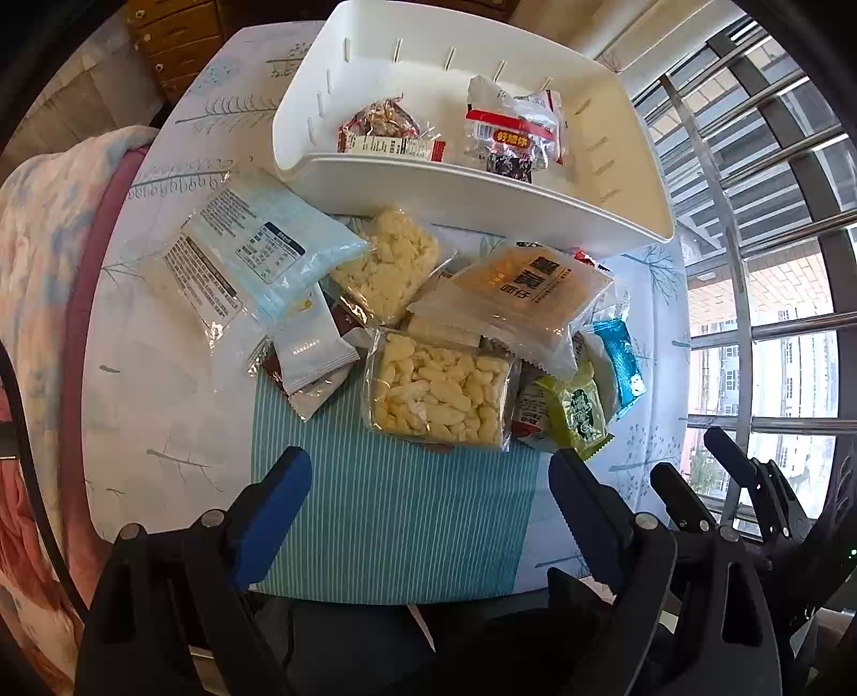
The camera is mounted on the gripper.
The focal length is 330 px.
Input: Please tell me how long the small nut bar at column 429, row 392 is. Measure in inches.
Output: 4.0
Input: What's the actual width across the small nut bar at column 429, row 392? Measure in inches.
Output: 2.7
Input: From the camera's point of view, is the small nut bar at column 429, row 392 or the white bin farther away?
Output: white bin
